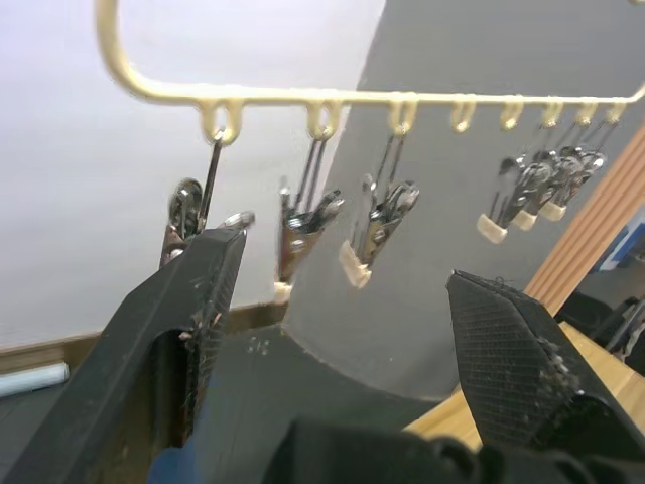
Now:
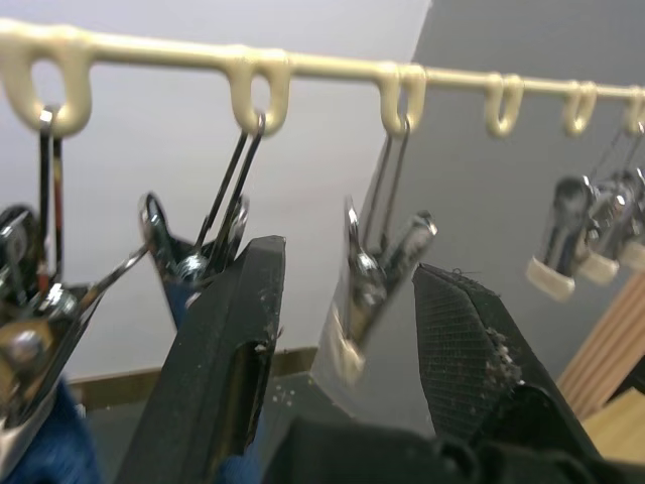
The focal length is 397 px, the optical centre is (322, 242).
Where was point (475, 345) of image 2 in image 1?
on the gripper
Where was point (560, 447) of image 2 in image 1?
on the gripper
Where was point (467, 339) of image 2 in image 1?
on the gripper
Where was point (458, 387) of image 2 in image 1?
on the gripper
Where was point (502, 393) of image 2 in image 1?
on the gripper
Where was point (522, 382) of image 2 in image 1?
on the gripper
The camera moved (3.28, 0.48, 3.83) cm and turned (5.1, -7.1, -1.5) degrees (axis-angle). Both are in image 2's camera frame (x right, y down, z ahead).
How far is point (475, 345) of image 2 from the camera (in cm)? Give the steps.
Match in image 1: it moves with the camera, so can't triangulate
Estimated depth ≈ 7.2 cm
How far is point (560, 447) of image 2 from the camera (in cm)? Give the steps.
Match in image 1: it moves with the camera, so can't triangulate
Estimated depth ≈ 5.9 cm
